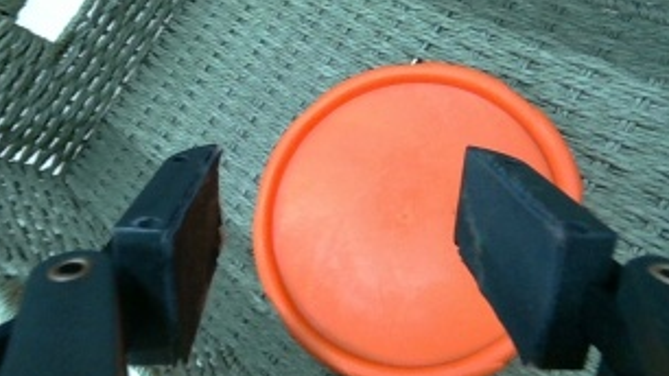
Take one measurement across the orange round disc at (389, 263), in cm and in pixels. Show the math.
True size ≈ 14.6 cm
Edges: (342, 375), (471, 71)
Size in the image = √((471 − 342)² + (375 − 71)²) = 330 px
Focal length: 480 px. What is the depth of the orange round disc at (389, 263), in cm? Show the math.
Depth = focal length × true size / size in the image = 480 × 14.6 / 330 = 21.2 cm
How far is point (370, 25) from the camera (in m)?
0.278
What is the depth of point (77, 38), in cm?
30.7
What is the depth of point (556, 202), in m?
0.076
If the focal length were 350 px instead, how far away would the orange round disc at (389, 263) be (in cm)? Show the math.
Depth = focal length × true size / size in the image = 350 × 14.6 / 330 = 15.5 cm
